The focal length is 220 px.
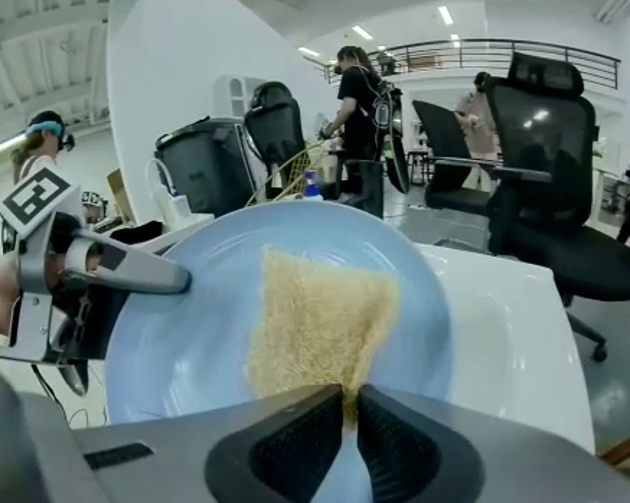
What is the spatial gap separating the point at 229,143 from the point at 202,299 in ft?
5.151

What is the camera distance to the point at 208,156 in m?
1.366

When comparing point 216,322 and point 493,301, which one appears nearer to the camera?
point 216,322

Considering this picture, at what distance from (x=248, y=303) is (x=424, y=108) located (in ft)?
4.388

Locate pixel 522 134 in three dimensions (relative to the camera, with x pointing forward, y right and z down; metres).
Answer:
(0.540, 0.733, -0.468)

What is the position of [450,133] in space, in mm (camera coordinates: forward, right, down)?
(1067, 768, -733)

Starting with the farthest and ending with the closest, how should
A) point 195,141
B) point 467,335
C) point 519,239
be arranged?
point 195,141 > point 519,239 > point 467,335

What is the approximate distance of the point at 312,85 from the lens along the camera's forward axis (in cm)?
359.5

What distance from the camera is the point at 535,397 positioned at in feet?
0.379

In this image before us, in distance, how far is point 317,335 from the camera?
0.110 metres

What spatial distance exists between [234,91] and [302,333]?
128.56 inches

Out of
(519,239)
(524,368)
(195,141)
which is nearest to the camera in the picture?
(524,368)

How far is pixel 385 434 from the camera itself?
2.55 inches

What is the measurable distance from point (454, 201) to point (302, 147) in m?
0.918

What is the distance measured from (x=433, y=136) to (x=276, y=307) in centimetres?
126.3

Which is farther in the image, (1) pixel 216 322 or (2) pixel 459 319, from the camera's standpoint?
(2) pixel 459 319

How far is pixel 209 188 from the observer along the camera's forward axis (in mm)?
1431

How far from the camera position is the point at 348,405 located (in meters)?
0.092

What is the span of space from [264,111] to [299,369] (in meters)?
1.477

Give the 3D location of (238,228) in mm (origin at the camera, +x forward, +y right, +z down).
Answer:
(206, -72, -22)

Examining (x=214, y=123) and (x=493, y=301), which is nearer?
(x=493, y=301)

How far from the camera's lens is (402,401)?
2.74 inches

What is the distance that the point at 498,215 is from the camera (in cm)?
51.1
